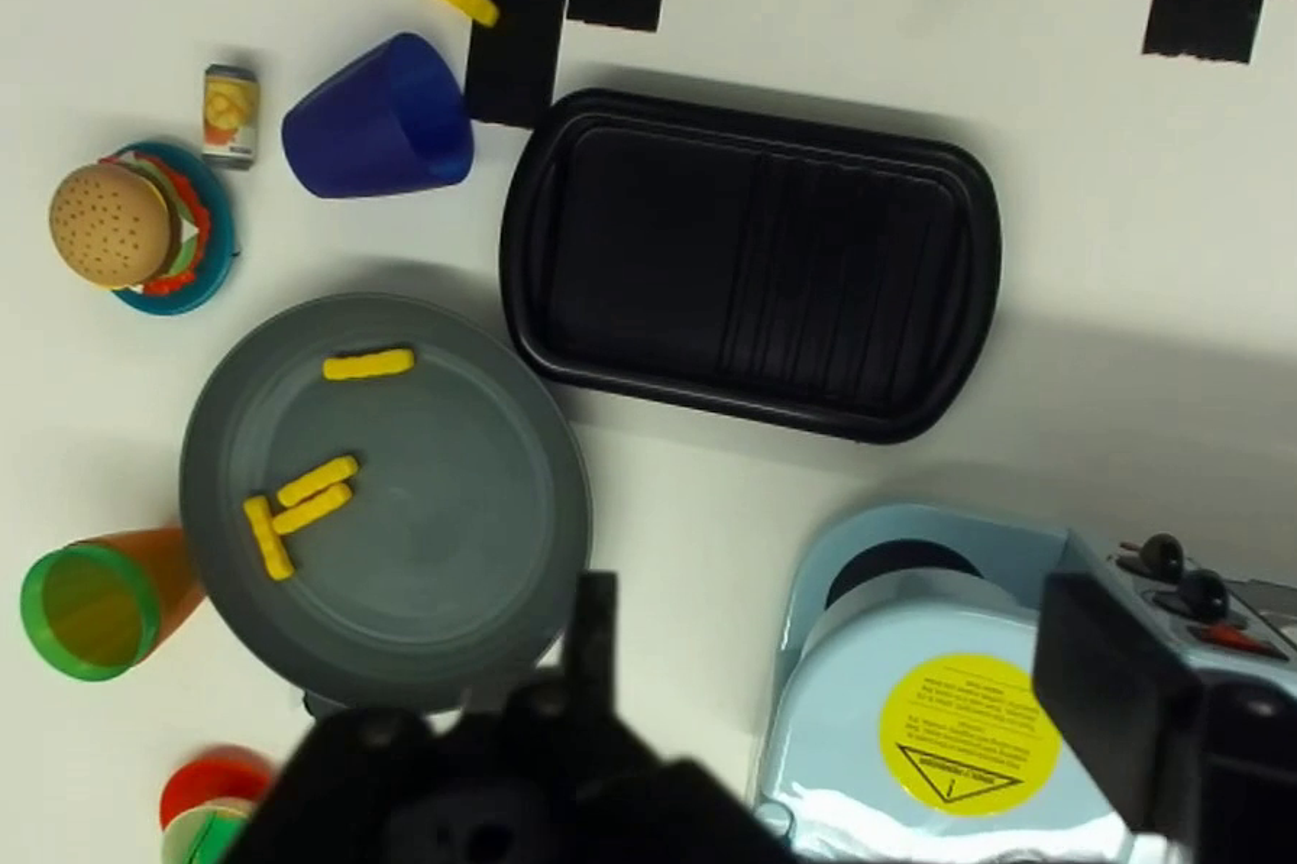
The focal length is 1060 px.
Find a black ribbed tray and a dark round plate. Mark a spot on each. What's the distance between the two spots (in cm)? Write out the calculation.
Black ribbed tray: pixel (639, 242), depth ≈ 57.6 cm
Dark round plate: pixel (449, 515), depth ≈ 64.2 cm
Offset across the image ≈ 18.8 cm
Depth offset = 64.2 - 57.6 = 6.6 cm
Distance = √(offset across the image² + depth offset²) = √(18.8² + 6.6²) = 19.9 cm
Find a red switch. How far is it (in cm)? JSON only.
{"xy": [1235, 637], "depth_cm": 39.4}
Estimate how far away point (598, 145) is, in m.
0.562
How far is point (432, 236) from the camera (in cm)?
60.3
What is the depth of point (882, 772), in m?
0.407
